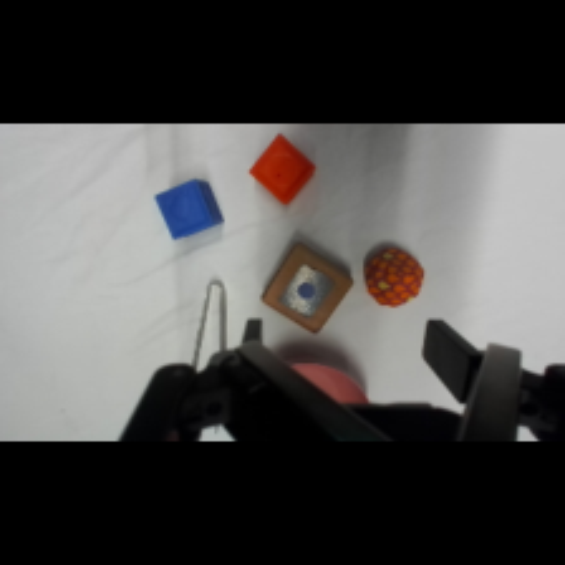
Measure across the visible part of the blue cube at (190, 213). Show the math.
Real size ≈ 5.4 cm
Opposite edges: (180, 185), (197, 229)
Size in pixels = sqrt((197 - 180)^2 + (229 - 185)^2) = 47 px
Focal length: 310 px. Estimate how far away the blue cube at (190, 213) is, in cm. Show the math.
Distance from the camera = focal length * real size / size in pixels = 310 * 5.4 / 47 = 35.6 cm
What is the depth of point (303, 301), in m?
0.39
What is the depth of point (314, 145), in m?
0.39
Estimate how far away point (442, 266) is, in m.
0.41
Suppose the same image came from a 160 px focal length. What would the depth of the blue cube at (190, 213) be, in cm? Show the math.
Distance from the camera = focal length * real size / size in pixels = 160 * 5.4 / 47 = 18.4 cm
